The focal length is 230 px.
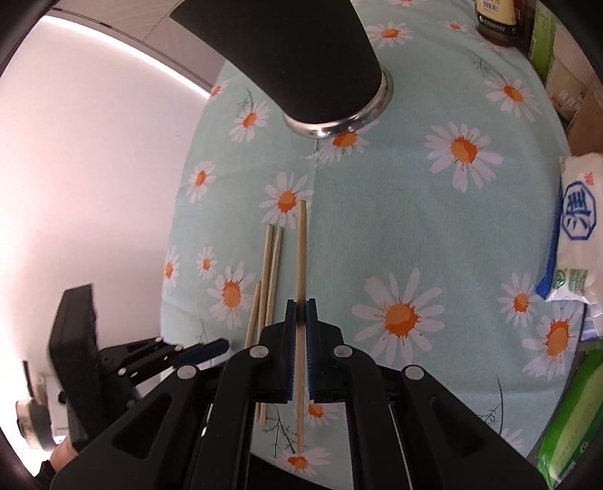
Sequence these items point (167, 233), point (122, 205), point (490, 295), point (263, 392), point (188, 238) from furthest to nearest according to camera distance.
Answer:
point (167, 233), point (122, 205), point (188, 238), point (490, 295), point (263, 392)

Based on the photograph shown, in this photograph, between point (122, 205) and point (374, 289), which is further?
point (122, 205)

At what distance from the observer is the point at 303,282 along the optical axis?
12.9 cm

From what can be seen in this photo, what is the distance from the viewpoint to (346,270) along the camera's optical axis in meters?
0.167

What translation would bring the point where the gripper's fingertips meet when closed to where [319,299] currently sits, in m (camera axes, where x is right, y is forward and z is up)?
(0.014, 0.046, -0.002)

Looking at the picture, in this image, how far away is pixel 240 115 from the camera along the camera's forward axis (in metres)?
0.260

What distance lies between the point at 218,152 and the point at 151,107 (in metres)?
1.371

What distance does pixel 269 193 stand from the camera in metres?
0.214

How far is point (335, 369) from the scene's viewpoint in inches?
2.96

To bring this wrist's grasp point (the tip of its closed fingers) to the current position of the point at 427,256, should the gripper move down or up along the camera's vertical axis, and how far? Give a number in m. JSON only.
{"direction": "up", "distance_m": 0.032}

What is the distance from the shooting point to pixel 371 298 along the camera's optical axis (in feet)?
0.509

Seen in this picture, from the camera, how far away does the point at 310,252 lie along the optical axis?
0.603 ft

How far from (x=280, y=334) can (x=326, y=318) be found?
8.3 centimetres

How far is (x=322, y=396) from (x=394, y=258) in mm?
110

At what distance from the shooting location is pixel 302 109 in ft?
0.557

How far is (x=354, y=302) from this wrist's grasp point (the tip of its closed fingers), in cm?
5.0

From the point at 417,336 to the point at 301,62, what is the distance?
19.9cm

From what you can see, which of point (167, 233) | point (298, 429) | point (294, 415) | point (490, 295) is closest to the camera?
point (490, 295)

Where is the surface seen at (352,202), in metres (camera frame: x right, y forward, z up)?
(0.040, 0.172, 0.036)

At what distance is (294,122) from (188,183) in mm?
180

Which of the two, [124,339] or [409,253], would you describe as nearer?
[409,253]

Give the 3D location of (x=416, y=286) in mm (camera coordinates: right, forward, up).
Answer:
(79, 140, -24)

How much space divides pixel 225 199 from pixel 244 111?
0.412ft

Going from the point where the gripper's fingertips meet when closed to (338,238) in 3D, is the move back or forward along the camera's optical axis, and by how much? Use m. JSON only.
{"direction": "forward", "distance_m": 0.044}

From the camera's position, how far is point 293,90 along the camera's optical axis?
14.6cm

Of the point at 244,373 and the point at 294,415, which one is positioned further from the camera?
the point at 294,415

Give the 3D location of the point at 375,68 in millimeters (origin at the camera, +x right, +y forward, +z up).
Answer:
(65, 142, 153)
